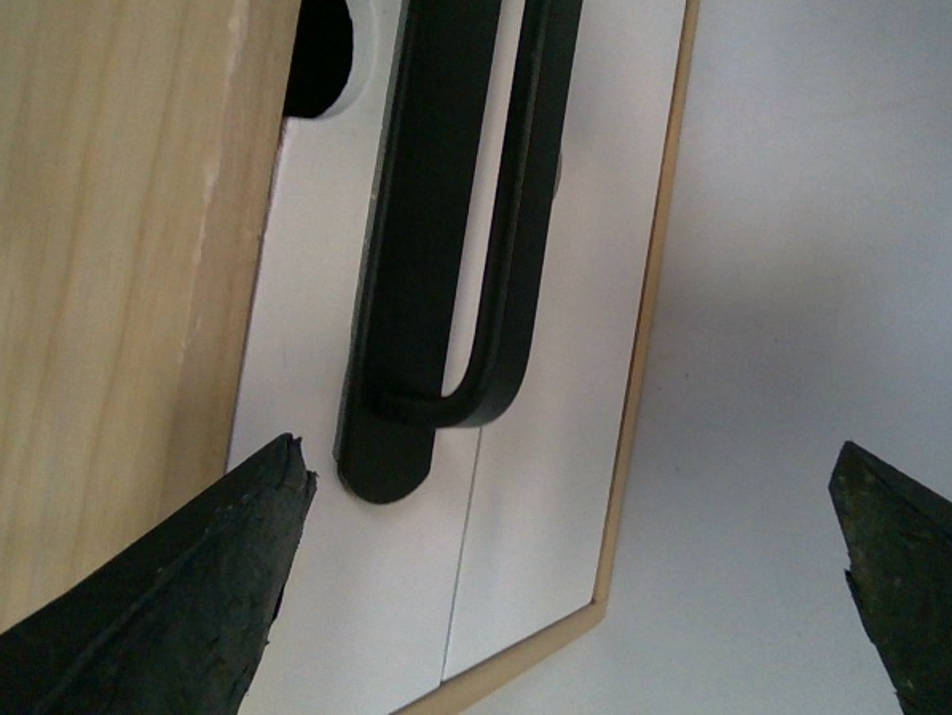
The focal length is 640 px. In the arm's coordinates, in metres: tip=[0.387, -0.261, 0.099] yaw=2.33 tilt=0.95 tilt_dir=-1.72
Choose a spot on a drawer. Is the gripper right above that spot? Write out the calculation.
Drawer: pixel (318, 316)
Going straight down, the gripper lands at: (835, 460)
Offset right in the picture ≈ -0.055 m
Offset up in the picture ≈ 0.028 m
Picture right, in the arm's axes = (cos(yaw), sin(yaw)) = (cos(2.33), sin(2.33)) = (-0.688, 0.725)
Picture up, in the arm's axes = (-sin(yaw), cos(yaw)) = (-0.725, -0.688)
Move = offset right × picture right + offset up × picture up = -0.055 × (-0.688, 0.725) + 0.028 × (-0.725, -0.688) = (0.018, -0.059) m
Goal = tip + move = (0.387, -0.261) + (0.018, -0.059) = (0.405, -0.320) m
Distance to move = √(0.018² + (-0.059)²) = 0.062 m
Lined up (within 0.02 m)? 0.062 ≥ 0.02, so no
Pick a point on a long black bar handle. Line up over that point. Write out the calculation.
Long black bar handle: pixel (456, 189)
Going straight down, the gripper lands at: (835, 460)
Offset right in the picture ≈ -0.043 m
Offset up in the picture ≈ 0.063 m
Picture right, in the arm's axes = (cos(yaw), sin(yaw)) = (cos(2.33), sin(2.33)) = (-0.688, 0.725)
Picture up, in the arm's axes = (-sin(yaw), cos(yaw)) = (-0.725, -0.688)
Move = offset right × picture right + offset up × picture up = -0.043 × (-0.688, 0.725) + 0.063 × (-0.725, -0.688) = (-0.016, -0.075) m
Goal = tip + move = (0.387, -0.261) + (-0.016, -0.075) = (0.371, -0.336) m
Distance to move = √((-0.016)² + (-0.075)²) = 0.077 m
Already lined up (within 0.02 m)? 0.077 ≥ 0.02, so no
